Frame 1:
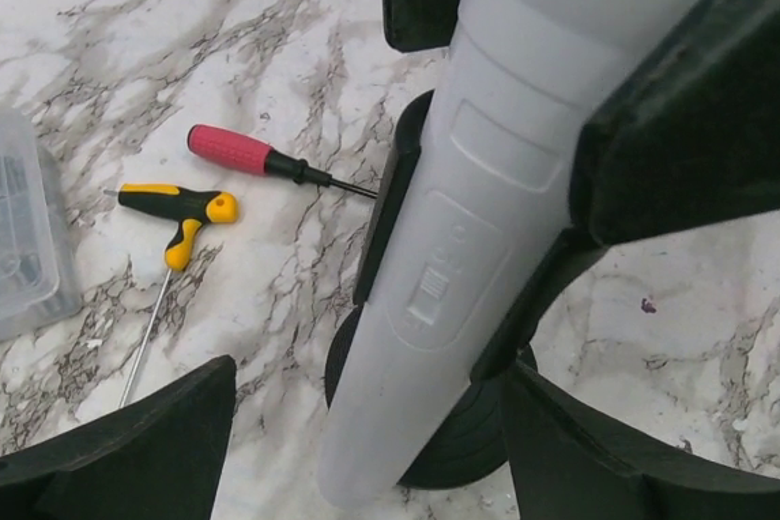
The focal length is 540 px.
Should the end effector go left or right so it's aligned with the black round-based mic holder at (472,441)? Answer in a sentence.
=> Relative to the end effector, the black round-based mic holder at (472,441) falls on the right.
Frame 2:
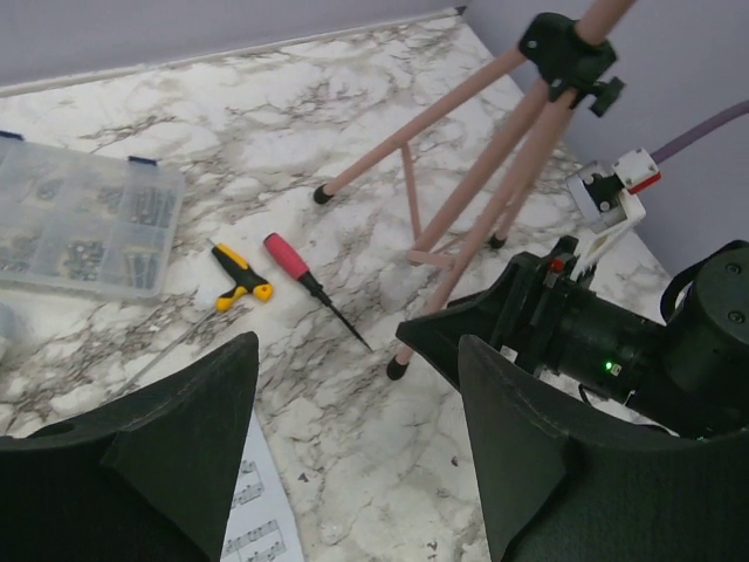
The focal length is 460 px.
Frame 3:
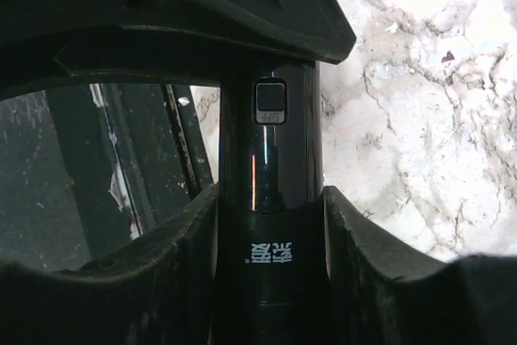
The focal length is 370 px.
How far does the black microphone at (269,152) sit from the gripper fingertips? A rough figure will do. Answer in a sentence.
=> Measured from the fingertips, the black microphone at (269,152) is 4 cm away.
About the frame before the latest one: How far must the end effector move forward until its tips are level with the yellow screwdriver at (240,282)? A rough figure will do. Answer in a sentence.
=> The gripper's remaining advance to be level with the yellow screwdriver at (240,282) is 22 cm.
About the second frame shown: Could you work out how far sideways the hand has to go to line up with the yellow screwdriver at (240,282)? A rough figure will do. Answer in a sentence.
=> The TCP must translate sideways to align with the yellow screwdriver at (240,282), by 13 cm left.
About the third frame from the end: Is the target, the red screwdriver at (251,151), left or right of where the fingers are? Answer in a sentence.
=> For alignment with the red screwdriver at (251,151), the direction of travel is left.
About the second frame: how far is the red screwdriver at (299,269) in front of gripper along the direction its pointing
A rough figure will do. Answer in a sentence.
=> Moving straight along its axis, the tool tip reaches the level of the red screwdriver at (299,269) after 24 cm.
